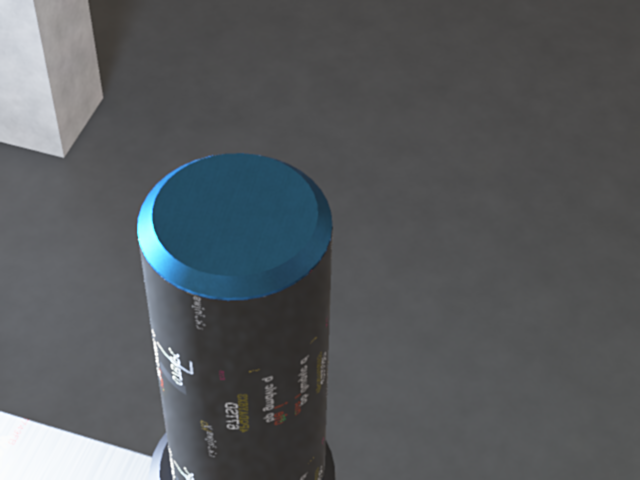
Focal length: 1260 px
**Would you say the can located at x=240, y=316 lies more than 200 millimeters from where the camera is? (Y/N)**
Y.

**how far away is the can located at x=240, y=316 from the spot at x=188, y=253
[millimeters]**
22

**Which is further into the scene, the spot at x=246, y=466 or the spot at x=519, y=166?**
spot at x=519, y=166

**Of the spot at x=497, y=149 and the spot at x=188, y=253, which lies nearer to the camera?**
spot at x=188, y=253

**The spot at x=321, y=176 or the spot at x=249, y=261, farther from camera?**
spot at x=321, y=176

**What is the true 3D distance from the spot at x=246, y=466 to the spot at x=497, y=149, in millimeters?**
1637

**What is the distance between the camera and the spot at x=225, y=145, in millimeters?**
1980

